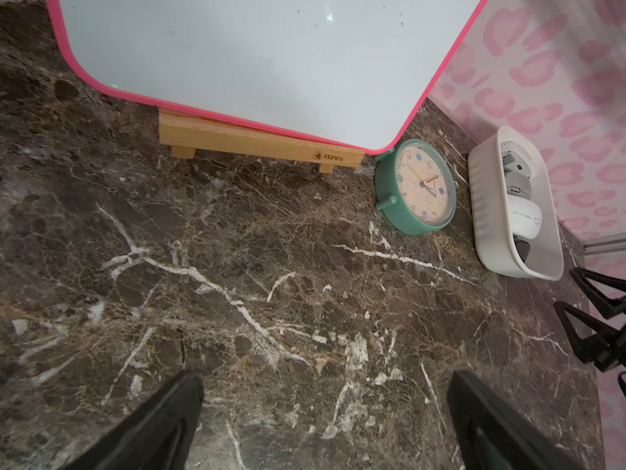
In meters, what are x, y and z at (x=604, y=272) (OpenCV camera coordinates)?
(0.774, 0.091, 0.657)

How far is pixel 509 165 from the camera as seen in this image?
0.469m

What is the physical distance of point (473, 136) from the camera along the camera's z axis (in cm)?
52.8

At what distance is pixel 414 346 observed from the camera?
32.9 centimetres

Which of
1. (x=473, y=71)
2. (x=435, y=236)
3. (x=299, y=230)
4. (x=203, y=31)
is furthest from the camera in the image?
(x=473, y=71)

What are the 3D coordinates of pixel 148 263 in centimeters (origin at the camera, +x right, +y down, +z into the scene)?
(-13.5, 2.2, 22.6)

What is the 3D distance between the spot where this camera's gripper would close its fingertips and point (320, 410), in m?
0.201

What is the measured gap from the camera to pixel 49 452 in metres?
0.179

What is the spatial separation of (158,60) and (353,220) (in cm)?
23.3

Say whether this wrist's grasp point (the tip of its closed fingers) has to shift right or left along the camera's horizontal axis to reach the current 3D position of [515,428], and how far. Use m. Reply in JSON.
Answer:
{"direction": "right", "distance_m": 0.048}

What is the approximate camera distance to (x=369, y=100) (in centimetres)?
24.2

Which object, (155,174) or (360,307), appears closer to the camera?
(155,174)

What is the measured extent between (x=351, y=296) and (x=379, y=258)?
64 millimetres

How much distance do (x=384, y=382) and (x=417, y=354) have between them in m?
0.060

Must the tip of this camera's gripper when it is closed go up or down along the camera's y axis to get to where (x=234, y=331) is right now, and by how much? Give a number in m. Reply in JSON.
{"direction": "down", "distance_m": 0.031}

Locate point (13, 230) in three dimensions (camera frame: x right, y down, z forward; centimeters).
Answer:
(-21.0, -0.3, 19.5)

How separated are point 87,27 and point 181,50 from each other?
50 mm

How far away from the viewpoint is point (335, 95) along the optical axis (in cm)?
23.1

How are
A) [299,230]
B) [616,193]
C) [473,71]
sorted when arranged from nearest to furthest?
[299,230] → [473,71] → [616,193]

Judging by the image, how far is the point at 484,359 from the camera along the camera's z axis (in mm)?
383

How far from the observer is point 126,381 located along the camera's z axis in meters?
0.203

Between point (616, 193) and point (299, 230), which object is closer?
point (299, 230)

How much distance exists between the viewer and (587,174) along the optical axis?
516mm

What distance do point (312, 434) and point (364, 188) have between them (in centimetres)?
26.5

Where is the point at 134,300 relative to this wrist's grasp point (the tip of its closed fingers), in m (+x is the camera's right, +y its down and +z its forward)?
(-0.146, -0.001, 0.121)

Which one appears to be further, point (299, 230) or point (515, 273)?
point (515, 273)

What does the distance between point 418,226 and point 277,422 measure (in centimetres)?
26.0
